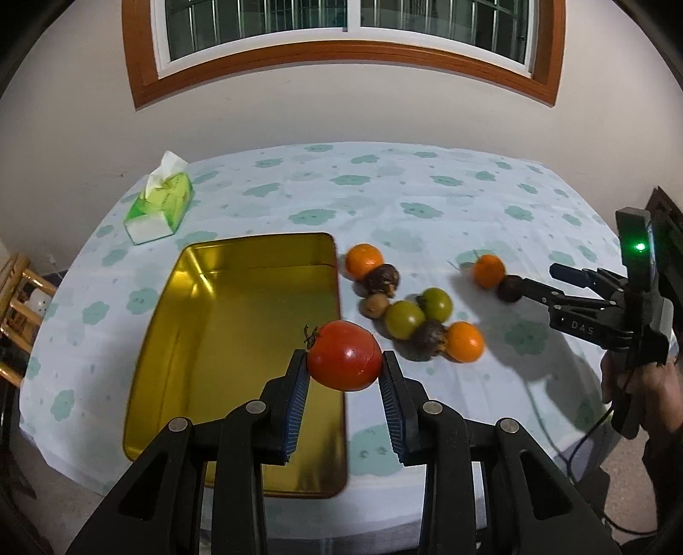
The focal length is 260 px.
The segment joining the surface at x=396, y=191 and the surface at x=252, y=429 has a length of 42.3 centimeters.
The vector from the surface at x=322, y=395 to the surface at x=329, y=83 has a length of 81.0 centimeters.
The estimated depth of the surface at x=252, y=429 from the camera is 6.8 centimeters.
